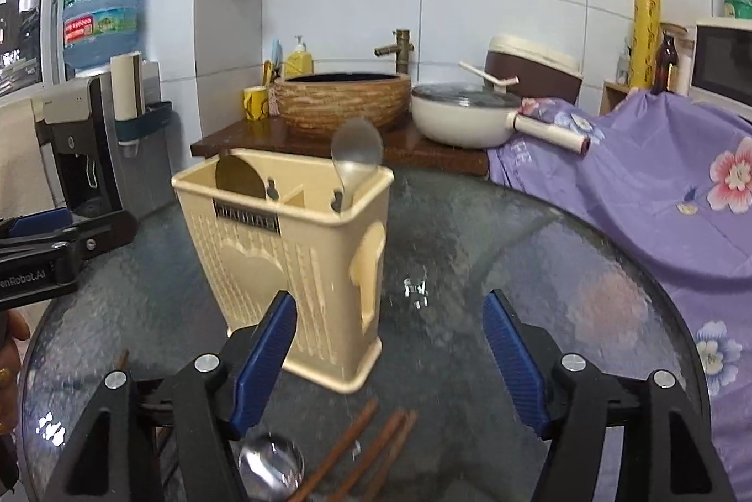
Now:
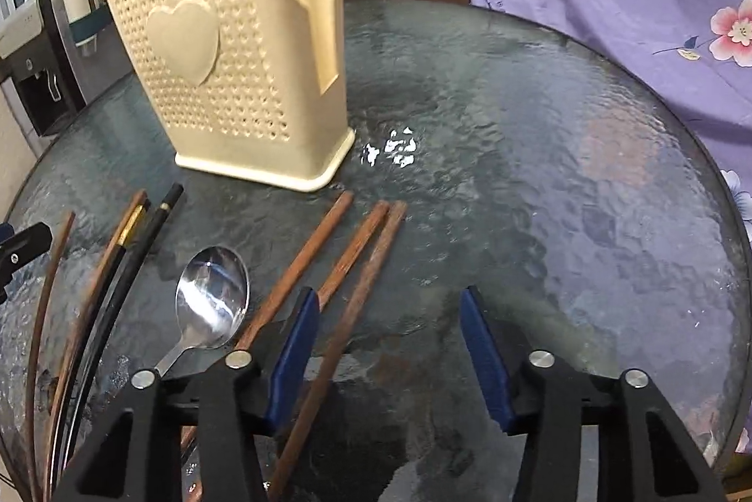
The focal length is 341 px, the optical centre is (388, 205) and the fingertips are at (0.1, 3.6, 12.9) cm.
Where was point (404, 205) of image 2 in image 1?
[417, 413]
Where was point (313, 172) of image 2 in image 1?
[348, 378]
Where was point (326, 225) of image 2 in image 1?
[356, 427]
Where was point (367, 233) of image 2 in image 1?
[387, 436]
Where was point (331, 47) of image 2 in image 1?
[372, 292]
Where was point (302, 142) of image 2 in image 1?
[344, 362]
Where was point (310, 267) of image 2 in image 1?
[342, 458]
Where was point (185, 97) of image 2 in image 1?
[247, 303]
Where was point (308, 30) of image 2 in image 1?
[358, 297]
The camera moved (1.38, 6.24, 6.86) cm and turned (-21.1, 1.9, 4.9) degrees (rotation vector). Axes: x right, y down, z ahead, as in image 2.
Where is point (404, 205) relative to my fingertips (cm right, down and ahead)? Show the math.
In image 1: (417, 413)
Lens distortion: too large to triangulate
Depth ≈ 18.9 cm
Right of the camera = (x - centre x) × depth / focal length = (404 - 388) × 18.9 / 341 = 0.9 cm
Down from the camera = (y - centre y) × depth / focal length = (205 - 205) × 18.9 / 341 = 0.0 cm
From the fingertips = (right, down, depth) - fingertips = (0.9, 0.0, 18.9) - (0.1, 3.6, 12.9) = (0.8, -3.6, 6.0) cm
Between the fingers? no
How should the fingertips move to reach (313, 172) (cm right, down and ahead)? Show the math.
In image 1: (348, 378)
Lens distortion: too large to triangulate
Depth ≈ 19.6 cm
Right of the camera = (x - centre x) × depth / focal length = (313 - 388) × 19.6 / 341 = -4.3 cm
Down from the camera = (y - centre y) × depth / focal length = (172 - 205) × 19.6 / 341 = -1.9 cm
From the fingertips = (right, down, depth) - fingertips = (-4.3, -1.9, 19.6) - (0.1, 3.6, 12.9) = (-4.4, -5.5, 6.7) cm
Between the fingers? no
